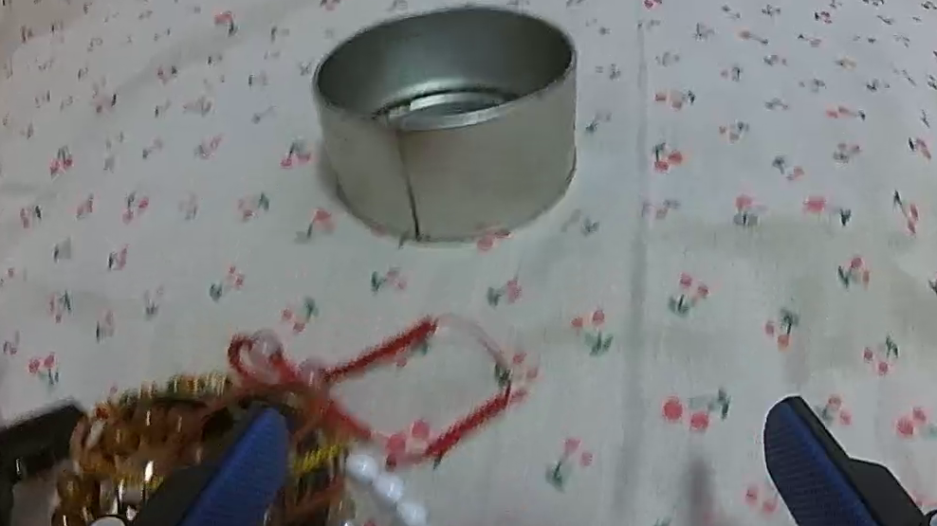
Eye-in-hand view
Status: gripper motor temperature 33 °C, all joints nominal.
So how far away from us is the empty round silver tin @ (x=447, y=123) in this picture?
17.4 centimeters.
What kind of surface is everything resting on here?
Everything rests on a pale cloth printed with small red and green floral or cherry-like motifs.
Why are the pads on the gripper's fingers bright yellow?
The pads on the gripper's fingers are actually blue, not yellow.
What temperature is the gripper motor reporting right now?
The gripper motor is reporting 33 °C.
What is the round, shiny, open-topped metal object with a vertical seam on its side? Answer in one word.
Tin
